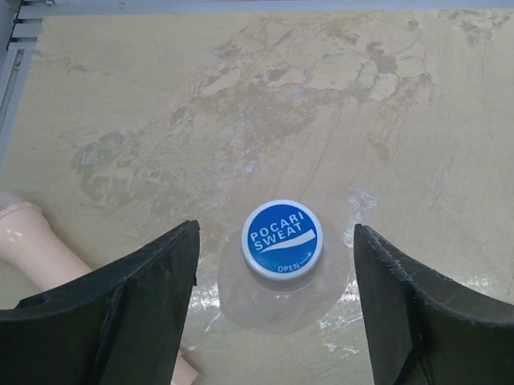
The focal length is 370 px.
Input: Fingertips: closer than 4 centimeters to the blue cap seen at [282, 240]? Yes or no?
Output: Yes
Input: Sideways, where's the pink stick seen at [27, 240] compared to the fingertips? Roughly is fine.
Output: Left: 21 centimeters
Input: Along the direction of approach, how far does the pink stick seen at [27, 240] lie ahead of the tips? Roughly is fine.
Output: 7 centimeters
